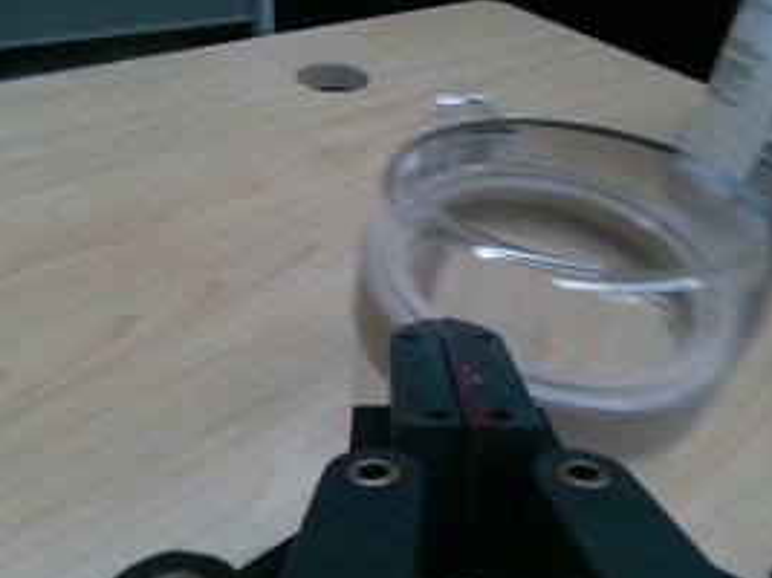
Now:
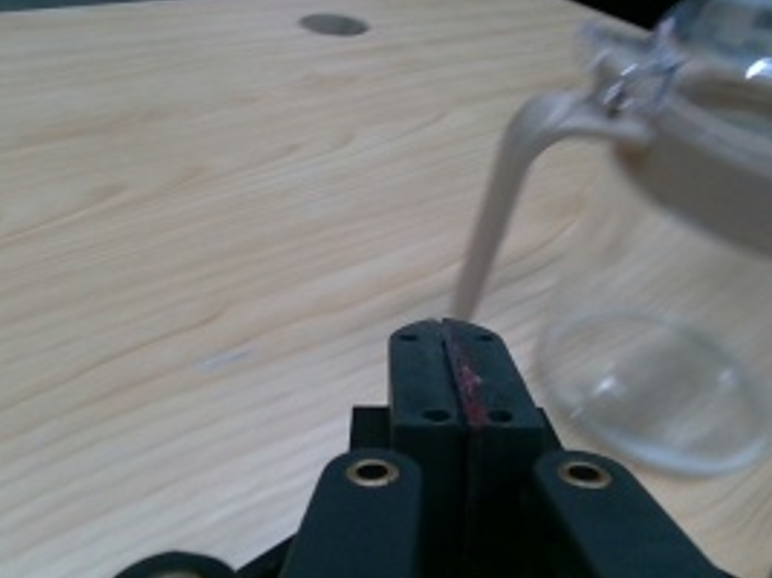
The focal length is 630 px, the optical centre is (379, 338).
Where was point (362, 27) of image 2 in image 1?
[363, 78]
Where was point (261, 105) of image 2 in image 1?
[271, 192]
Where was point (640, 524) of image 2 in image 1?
on the gripper
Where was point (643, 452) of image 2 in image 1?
out of view
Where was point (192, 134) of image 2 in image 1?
[202, 238]
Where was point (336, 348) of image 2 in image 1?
hidden
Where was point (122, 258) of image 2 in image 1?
[148, 419]
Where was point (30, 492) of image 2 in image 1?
out of view
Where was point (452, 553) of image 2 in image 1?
on the gripper
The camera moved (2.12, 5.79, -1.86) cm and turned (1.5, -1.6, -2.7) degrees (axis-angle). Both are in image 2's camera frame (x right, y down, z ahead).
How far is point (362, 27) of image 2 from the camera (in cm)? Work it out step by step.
In image 1: (363, 78)
Lens distortion: small
Without the rotation = (363, 78) rotated by (-1.5, 1.6, 2.7) degrees = (392, 97)
Parallax in y = 97 - 27 = 70 px
Pixels from centre = 97 - 338 = -241 px
Depth = (focal length * move down - pixels from centre * move ahead) / parallax = (630 * 5.79 - (-241) * (-1.86)) / 70 = (3647.7 - 448.26) / 70 = 3199.44 / 70 = 45.7 cm
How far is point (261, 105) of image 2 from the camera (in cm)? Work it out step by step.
In image 1: (271, 192)
Lens distortion: small
Without the rotation = (271, 192) rotated by (-1.5, 1.6, 2.7) degrees = (296, 205)
Parallax in y = 205 - 105 = 100 px
Pixels from centre = 205 - 338 = -133 px
Depth = (focal length * move down - pixels from centre * move ahead) / parallax = (630 * 5.79 - (-133) * (-1.86)) / 100 = (3647.7 - 247.38) / 100 = 3400.32 / 100 = 34.0 cm
